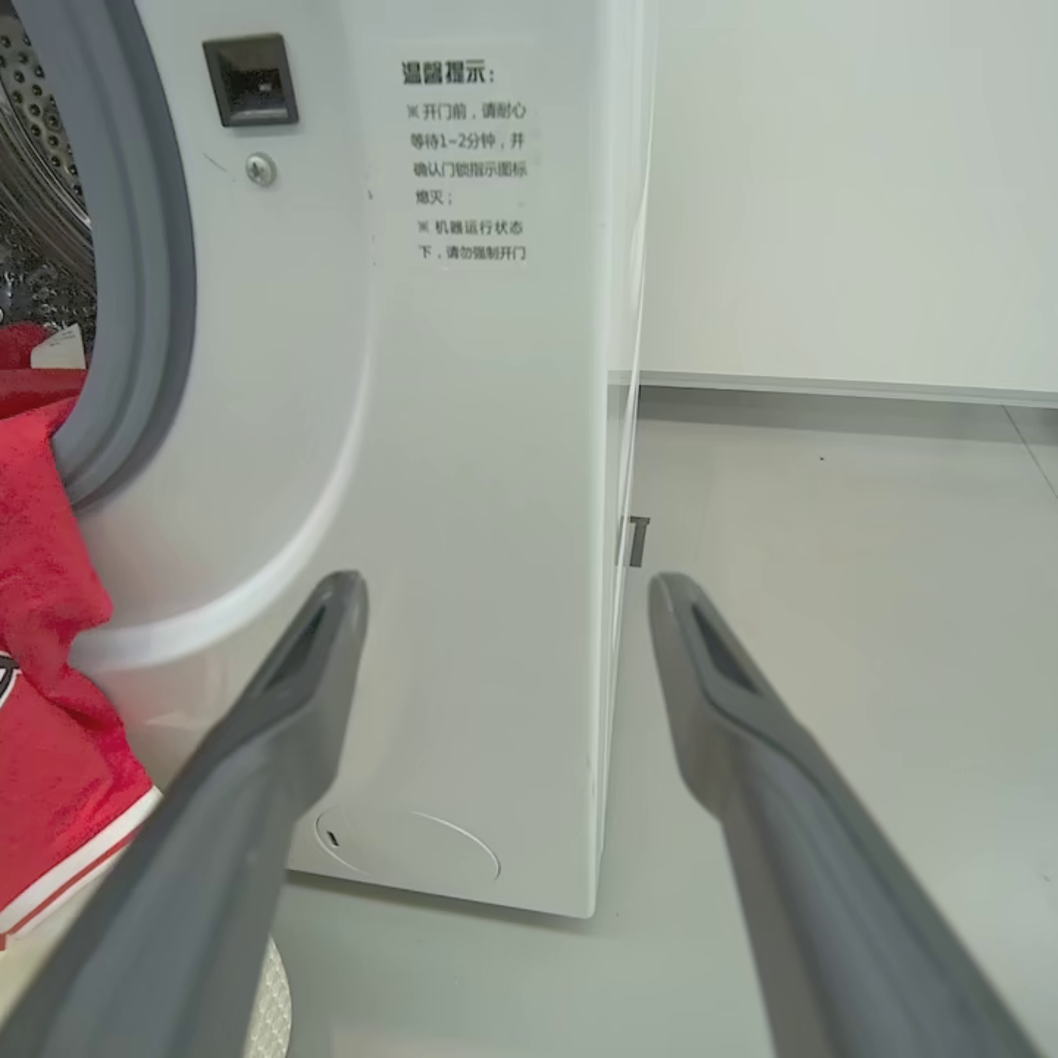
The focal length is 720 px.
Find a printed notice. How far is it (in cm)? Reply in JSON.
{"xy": [462, 156], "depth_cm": 17.7}
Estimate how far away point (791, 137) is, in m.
0.67
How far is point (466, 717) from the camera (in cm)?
32.9
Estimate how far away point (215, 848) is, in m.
0.07
